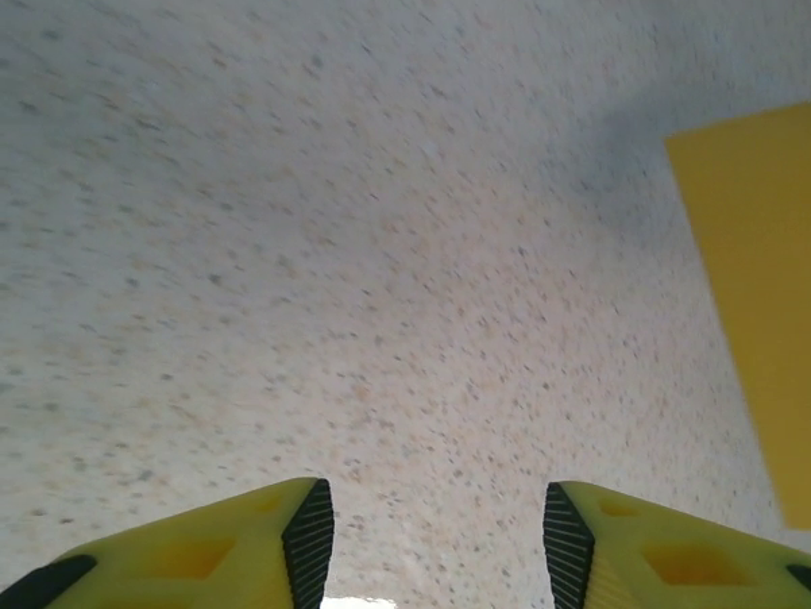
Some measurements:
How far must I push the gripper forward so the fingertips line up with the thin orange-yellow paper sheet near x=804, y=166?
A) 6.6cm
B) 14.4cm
B
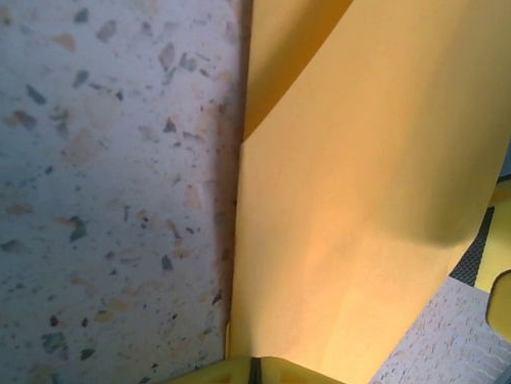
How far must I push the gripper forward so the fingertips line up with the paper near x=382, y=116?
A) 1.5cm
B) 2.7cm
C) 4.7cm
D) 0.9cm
B
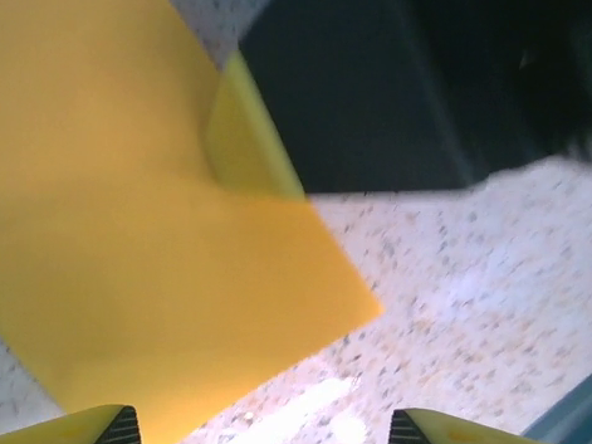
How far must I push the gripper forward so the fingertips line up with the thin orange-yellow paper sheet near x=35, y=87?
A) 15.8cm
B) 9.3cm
B
